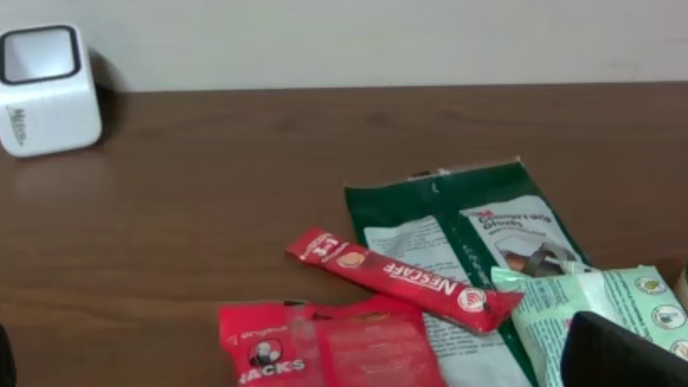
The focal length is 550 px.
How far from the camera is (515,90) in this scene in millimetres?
622

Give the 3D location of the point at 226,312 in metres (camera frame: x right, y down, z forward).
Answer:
(-0.070, 0.069, 0.317)

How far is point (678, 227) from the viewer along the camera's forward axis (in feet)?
1.386

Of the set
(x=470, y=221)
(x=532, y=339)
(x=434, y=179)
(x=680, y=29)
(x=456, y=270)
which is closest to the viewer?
(x=532, y=339)

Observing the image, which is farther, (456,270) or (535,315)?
(456,270)

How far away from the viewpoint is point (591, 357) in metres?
0.093

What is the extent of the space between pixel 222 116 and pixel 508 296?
34.8cm

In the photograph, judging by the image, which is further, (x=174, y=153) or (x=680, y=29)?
(x=680, y=29)

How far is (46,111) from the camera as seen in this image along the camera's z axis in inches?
17.37

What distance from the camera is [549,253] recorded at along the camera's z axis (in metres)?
0.352

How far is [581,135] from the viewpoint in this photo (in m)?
0.538

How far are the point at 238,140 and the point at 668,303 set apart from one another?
1.161ft

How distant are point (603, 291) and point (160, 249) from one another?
0.270 m

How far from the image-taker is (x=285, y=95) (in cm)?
59.7

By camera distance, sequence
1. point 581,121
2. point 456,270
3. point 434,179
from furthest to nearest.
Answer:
point 581,121, point 434,179, point 456,270

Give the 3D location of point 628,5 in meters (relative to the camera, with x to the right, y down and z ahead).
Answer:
(0.295, -0.197, 0.598)

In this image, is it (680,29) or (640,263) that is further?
(680,29)

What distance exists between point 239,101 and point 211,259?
25.6 cm

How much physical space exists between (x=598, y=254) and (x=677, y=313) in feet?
0.391

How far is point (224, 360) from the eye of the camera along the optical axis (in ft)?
0.983

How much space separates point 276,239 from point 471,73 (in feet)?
1.127

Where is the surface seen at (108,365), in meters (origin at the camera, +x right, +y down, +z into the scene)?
(-0.130, 0.095, 0.292)

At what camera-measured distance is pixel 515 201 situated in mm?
400
